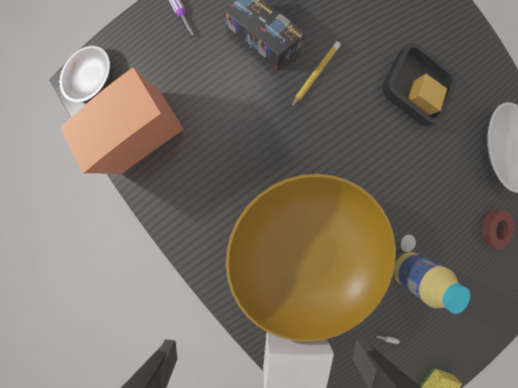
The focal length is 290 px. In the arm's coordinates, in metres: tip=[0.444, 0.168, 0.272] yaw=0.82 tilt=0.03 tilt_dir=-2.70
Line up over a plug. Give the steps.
Plug: at (388, 339)
Where the gripper would land: (260, 248)
Gap right in the picture ≈ 0.191 m
Gap up in the picture ≈ -0.138 m
Picture right, in the arm's axes = (cos(yaw), sin(yaw)) = (cos(0.82), sin(0.82)) = (0.682, 0.731)
Picture up, in the arm's axes = (-sin(yaw), cos(yaw)) = (-0.731, 0.682)
Move = gap right * picture right + gap up * picture up = 0.191 * (0.682, 0.731) + (-0.138) * (-0.731, 0.682) = (0.231, 0.046) m
New position = tip + move = (0.444, 0.168) + (0.231, 0.046) = (0.675, 0.214) m
Distance to move = sqrt(0.231^2 + 0.046^2) = 0.236 m
Already lined up (within 0.02 m)? 0.236 >= 0.02, so no
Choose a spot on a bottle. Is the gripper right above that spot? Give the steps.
Bottle: at (431, 282)
Where the gripper would land: (260, 248)
Gap right in the picture ≈ 0.189 m
Gap up in the picture ≈ -0.021 m
Picture right, in the arm's axes = (cos(yaw), sin(yaw)) = (cos(0.82), sin(0.82)) = (0.682, 0.731)
Picture up, in the arm's axes = (-sin(yaw), cos(yaw)) = (-0.731, 0.682)
Move = gap right * picture right + gap up * picture up = 0.189 * (0.682, 0.731) + (-0.021) * (-0.731, 0.682) = (0.144, 0.124) m
New position = tip + move = (0.444, 0.168) + (0.144, 0.124) = (0.588, 0.292) m
Distance to move = sqrt(0.144^2 + 0.124^2) = 0.190 m
Lined up (within 0.02 m)? 0.190 >= 0.02, so no
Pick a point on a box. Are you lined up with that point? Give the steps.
Box: at (296, 367)
Where the gripper would land: (260, 248)
Gap right in the picture ≈ 0.044 m
Gap up in the picture ≈ -0.131 m
Picture right, in the arm's axes = (cos(yaw), sin(yaw)) = (cos(0.82), sin(0.82)) = (0.682, 0.731)
Picture up, in the arm's axes = (-sin(yaw), cos(yaw)) = (-0.731, 0.682)
Move = gap right * picture right + gap up * picture up = 0.044 * (0.682, 0.731) + (-0.131) * (-0.731, 0.682) = (0.126, -0.057) m
New position = tip + move = (0.444, 0.168) + (0.126, -0.057) = (0.570, 0.111) m
Distance to move = sqrt(0.126^2 + (-0.057)^2) = 0.138 m
Lined up (within 0.02 m)? 0.138 >= 0.02, so no
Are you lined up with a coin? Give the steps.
Coin: at (407, 243)
Where the gripper would land: (260, 248)
Gap right in the picture ≈ 0.201 m
Gap up in the picture ≈ 0.006 m
Picture right, in the arm's axes = (cos(yaw), sin(yaw)) = (cos(0.82), sin(0.82)) = (0.682, 0.731)
Picture up, in the arm's axes = (-sin(yaw), cos(yaw)) = (-0.731, 0.682)
Move = gap right * picture right + gap up * picture up = 0.201 * (0.682, 0.731) + 0.006 * (-0.731, 0.682) = (0.133, 0.151) m
New position = tip + move = (0.444, 0.168) + (0.133, 0.151) = (0.577, 0.319) m
Distance to move = sqrt(0.133^2 + 0.151^2) = 0.201 m
Lined up (within 0.02 m)? 0.201 >= 0.02, so no
